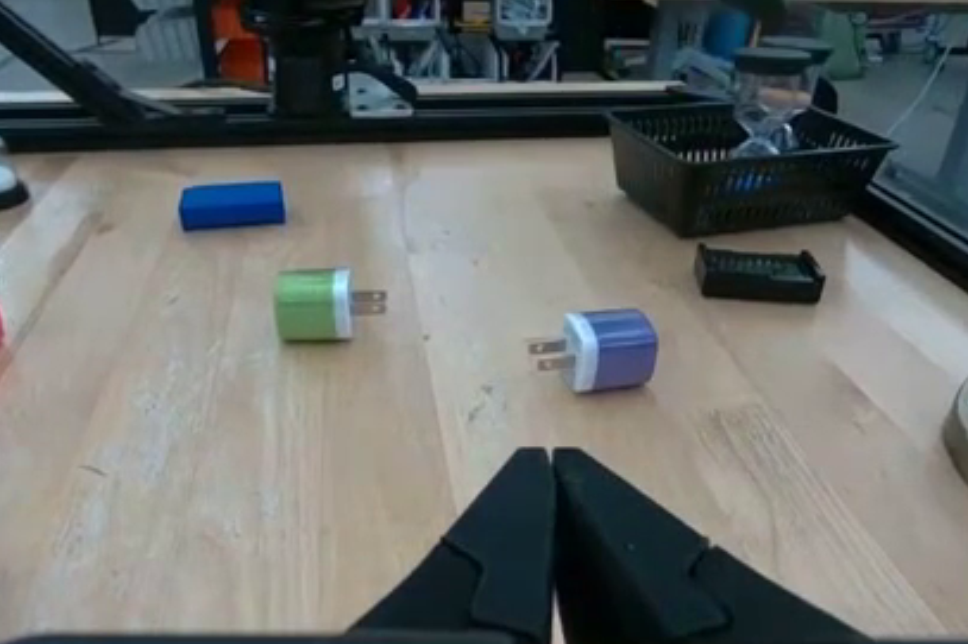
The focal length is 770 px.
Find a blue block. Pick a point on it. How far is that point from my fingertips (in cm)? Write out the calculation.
Where the fingertips would meet: pixel (547, 479), depth ≈ 10.9 cm
Blue block: pixel (243, 203), depth ≈ 47.1 cm
Forward = object depth − fingertip depth = 47.1 − 10.9 = 36.2 cm
Right of the fingertips ≈ -15.0 cm
Down from the fingertips ≈ -10.7 cm
Total distance = √(forward² + right² + down²) = √(36.2² + (-15.0)² + (-10.7)²) = 40.6 cm
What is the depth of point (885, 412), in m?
0.33
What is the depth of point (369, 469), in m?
0.29
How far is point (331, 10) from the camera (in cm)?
56.9
